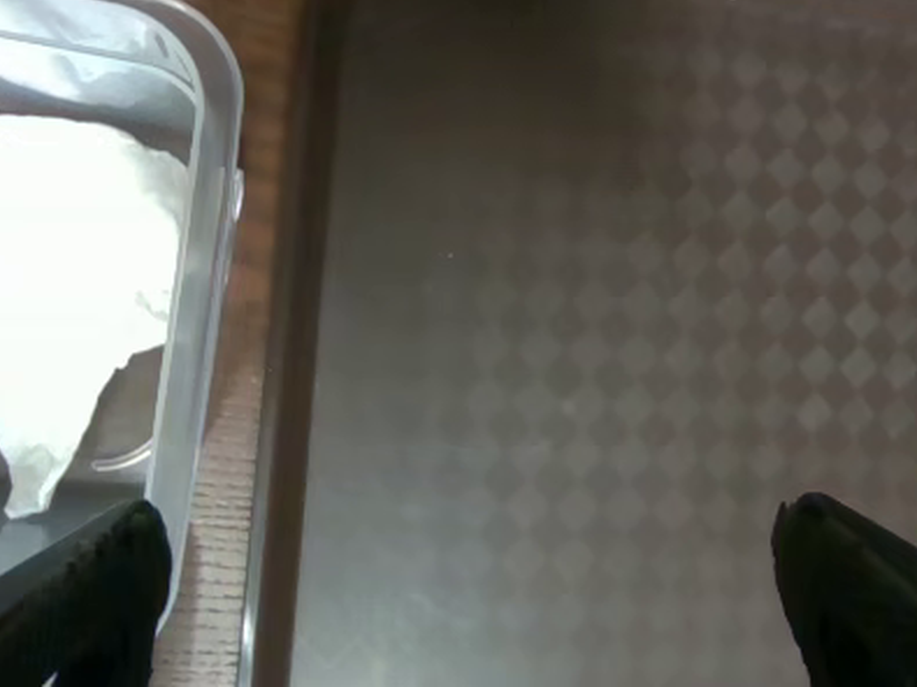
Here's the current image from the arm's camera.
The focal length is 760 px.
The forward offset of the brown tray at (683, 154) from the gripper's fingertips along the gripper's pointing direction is 0.187 m.
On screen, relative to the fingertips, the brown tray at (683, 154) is higher.
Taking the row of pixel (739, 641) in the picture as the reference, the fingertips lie above it.
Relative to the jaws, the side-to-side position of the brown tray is 0.074 m right.
